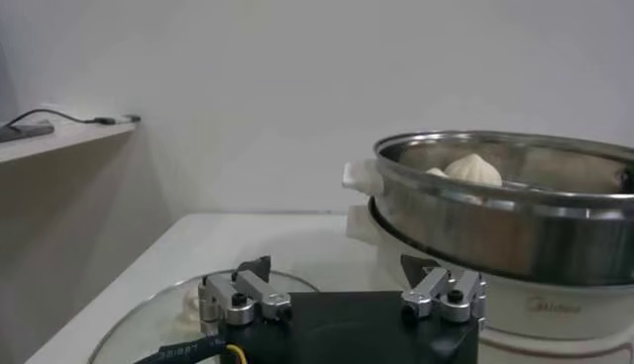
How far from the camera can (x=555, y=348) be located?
26.8 centimetres

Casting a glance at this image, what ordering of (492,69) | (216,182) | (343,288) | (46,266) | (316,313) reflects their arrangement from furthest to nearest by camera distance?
(46,266), (216,182), (492,69), (343,288), (316,313)

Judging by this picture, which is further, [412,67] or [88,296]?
[88,296]

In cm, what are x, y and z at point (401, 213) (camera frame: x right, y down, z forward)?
(7.9, 2.7, 31.5)

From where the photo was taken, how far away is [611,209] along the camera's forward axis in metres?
0.22

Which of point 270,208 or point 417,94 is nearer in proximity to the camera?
point 417,94

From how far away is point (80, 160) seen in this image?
0.73m

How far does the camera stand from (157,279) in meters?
0.51

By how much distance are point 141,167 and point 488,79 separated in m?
0.77

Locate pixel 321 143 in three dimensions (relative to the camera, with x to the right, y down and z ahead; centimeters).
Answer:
(0.3, -8.9, 70.3)

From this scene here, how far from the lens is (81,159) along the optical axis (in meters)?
0.73

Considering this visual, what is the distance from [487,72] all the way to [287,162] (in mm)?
448

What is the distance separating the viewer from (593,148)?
15.57 inches

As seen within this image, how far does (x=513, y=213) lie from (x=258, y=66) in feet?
1.84

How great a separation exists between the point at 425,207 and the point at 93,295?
921 millimetres

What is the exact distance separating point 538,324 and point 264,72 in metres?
0.60

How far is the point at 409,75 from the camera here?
2.138 ft

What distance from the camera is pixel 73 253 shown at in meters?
0.81

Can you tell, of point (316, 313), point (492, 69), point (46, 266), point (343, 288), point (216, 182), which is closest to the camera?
point (316, 313)

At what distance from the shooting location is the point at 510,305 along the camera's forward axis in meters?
0.26

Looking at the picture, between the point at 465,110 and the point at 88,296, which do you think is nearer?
the point at 465,110

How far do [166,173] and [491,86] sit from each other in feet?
2.36

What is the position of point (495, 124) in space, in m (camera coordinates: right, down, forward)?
(0.367, -0.127, 0.676)
